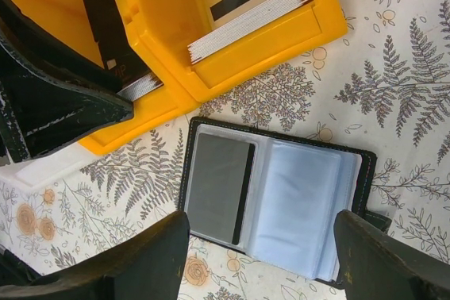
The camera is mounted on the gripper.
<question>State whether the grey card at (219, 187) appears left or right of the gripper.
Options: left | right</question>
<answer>left</answer>
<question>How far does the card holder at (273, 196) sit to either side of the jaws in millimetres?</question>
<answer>9mm to the right</answer>
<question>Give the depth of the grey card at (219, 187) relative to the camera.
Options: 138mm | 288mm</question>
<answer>288mm</answer>
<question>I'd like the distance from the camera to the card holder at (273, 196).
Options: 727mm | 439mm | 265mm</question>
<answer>265mm</answer>
